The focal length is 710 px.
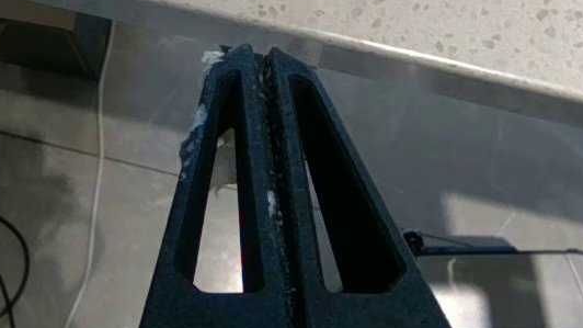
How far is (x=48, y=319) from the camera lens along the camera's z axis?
102.1 cm

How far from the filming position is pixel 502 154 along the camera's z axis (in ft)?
3.586

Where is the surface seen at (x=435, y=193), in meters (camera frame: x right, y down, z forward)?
(0.207, 0.041, 1.077)

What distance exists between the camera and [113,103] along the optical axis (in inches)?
41.81

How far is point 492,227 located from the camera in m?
1.086

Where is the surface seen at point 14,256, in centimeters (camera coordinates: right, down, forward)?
(-41.3, 13.9, 101.7)

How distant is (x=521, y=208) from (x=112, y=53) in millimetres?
656

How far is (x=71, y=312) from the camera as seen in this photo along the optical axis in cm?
102.7

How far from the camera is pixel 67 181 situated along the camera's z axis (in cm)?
104.0

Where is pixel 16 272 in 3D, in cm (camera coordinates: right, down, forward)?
(-40.8, 16.3, 101.6)

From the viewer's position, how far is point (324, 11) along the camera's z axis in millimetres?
262

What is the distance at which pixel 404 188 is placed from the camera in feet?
3.522

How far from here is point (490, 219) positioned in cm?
108.2

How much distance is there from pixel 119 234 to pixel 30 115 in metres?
0.231
